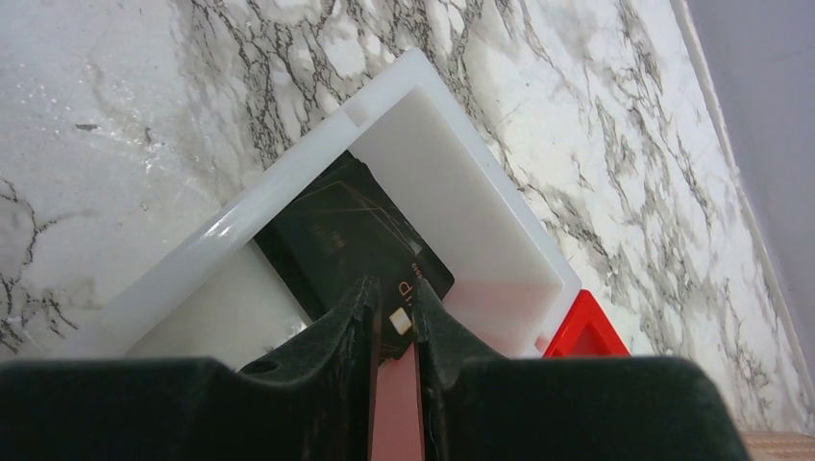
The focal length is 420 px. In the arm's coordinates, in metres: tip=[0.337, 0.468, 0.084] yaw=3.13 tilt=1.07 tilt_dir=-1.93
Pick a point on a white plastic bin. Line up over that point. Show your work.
White plastic bin: at (400, 125)
Where the gripper would land: (330, 283)
Offset right in the image ≈ 0.004 m
Offset up in the image ≈ 0.061 m
Image right, in the arm's axes = (cos(yaw), sin(yaw)) = (cos(3.13), sin(3.13)) = (-1.000, 0.012)
Image up, in the arm's axes = (-sin(yaw), cos(yaw)) = (-0.012, -1.000)
Move = offset right * image right + offset up * image up = 0.004 * (-1.000, 0.012) + 0.061 * (-0.012, -1.000) = (-0.005, -0.061) m
New position = tip + move = (0.337, 0.468) + (-0.005, -0.061) = (0.332, 0.407) m
Distance to move = sqrt((-0.005)^2 + (-0.061)^2) = 0.061 m
Already lined up (within 0.02 m)? 0.061 >= 0.02, so no
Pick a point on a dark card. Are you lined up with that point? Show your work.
Dark card: at (340, 237)
Where the gripper would land: (330, 283)
Offset right in the image ≈ -0.001 m
Offset up in the image ≈ 0.021 m
Image right, in the arm's axes = (cos(yaw), sin(yaw)) = (cos(3.13), sin(3.13)) = (-1.000, 0.012)
Image up, in the arm's axes = (-sin(yaw), cos(yaw)) = (-0.012, -1.000)
Move = offset right * image right + offset up * image up = -0.001 * (-1.000, 0.012) + 0.021 * (-0.012, -1.000) = (0.001, -0.021) m
New position = tip + move = (0.337, 0.468) + (0.001, -0.021) = (0.338, 0.447) m
Distance to move = sqrt(0.001^2 + (-0.021)^2) = 0.021 m
Lined up (within 0.02 m)? 0.021 >= 0.02, so no
